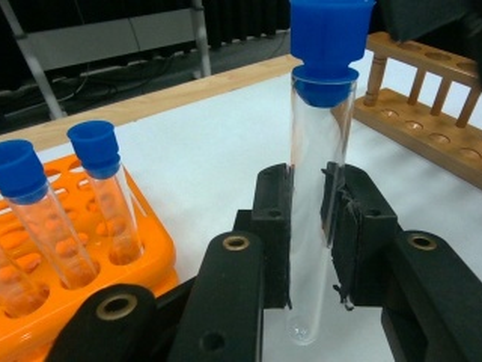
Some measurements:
[request] To reach the blue cap at [91, 134] starting at the blue-capped test tube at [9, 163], which would be the wrong way to move in the image, right or left?
[reply] left
[request] Suppose something hits the blue-capped test tube on the side opposite the blue cap at [91, 134]. Does the blue-capped test tube move right or left in the image?
[reply] right
[request] Laying a cloth over one half of the frame, left or right, which half leaves the part of the orange rack at [15, 340] covered?
[reply] left
